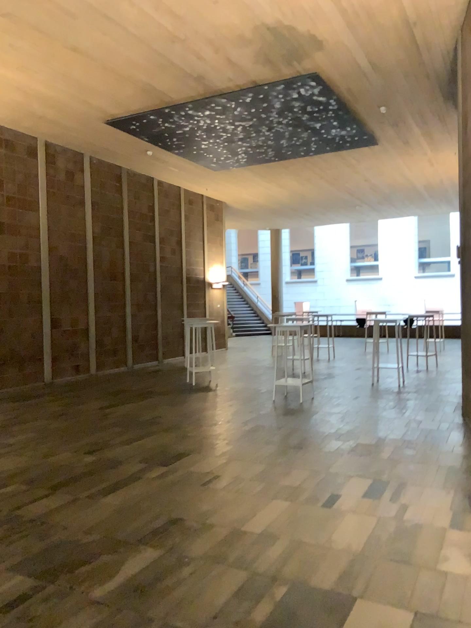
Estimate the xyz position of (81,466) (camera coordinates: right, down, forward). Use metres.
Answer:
(-1.43, 1.41, 4.79)

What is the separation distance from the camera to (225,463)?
15.9 ft

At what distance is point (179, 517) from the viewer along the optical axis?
3709mm

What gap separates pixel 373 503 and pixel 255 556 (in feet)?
3.94

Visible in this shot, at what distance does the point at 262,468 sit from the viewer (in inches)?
185

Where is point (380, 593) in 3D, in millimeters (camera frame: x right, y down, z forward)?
(747, 1464, 2713)

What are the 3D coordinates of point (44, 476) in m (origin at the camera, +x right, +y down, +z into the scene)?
(-1.67, 1.42, 4.54)

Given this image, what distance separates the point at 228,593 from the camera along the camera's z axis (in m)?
2.73

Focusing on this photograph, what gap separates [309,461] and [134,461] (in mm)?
1640

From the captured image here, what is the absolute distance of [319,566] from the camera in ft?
9.83

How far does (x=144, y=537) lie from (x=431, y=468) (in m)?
2.58

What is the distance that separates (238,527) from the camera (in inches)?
139

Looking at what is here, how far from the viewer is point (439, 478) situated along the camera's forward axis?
436 cm

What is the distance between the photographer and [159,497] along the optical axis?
4086 mm

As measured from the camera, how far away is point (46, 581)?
289cm
